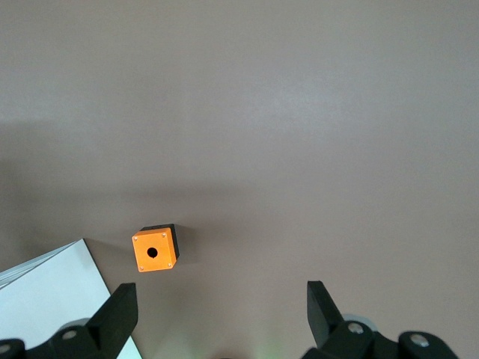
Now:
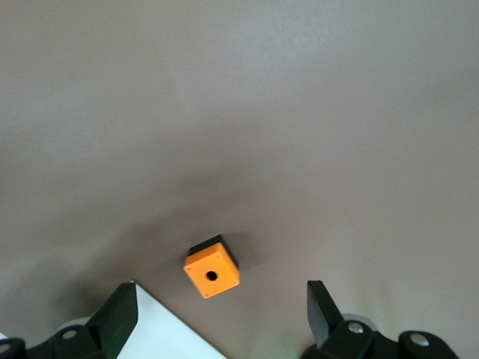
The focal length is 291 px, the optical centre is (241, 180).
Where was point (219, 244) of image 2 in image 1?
[169, 229]
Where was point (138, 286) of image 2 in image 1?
[84, 243]
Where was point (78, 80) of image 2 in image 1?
[112, 62]
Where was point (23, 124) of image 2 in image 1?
[54, 78]
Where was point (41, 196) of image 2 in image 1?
[40, 138]
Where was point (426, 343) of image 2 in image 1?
on the gripper
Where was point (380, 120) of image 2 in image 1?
[328, 173]
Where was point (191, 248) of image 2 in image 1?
[144, 227]
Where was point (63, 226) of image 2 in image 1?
[46, 170]
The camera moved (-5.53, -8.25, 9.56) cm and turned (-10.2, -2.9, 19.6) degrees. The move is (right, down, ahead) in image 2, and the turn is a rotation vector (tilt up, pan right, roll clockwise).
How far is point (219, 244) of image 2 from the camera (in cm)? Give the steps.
Same point in image 1: (169, 229)
Lens distortion: small
Corrected for the turn = (169, 229) rotated by (10.2, 2.9, -19.6) degrees = (197, 196)
Parallax in y = 196 - 244 = -48 px
Pixels from centre = 196 - 180 = 16 px
Depth = (focal length * move down - pixels from centre * move ahead) / parallax = (291 * (-8.25) - 16 * 9.56) / (-48) = (-2400.75 - 152.96) / (-48) = -2553.71 / (-48) = 53.2 cm
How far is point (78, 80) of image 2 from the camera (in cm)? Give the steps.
Same point in image 1: (112, 62)
Lens distortion: small
Corrected for the turn = (112, 62) rotated by (10.2, 2.9, -19.6) degrees = (77, 54)
Parallax in y = 54 - 80 = -26 px
Pixels from centre = 54 - 180 = -126 px
Depth = (focal length * move down - pixels from centre * move ahead) / parallax = (291 * (-8.25) - (-126) * 9.56) / (-26) = (-2400.75 - (-1204.56)) / (-26) = -1196.19 / (-26) = 46.0 cm
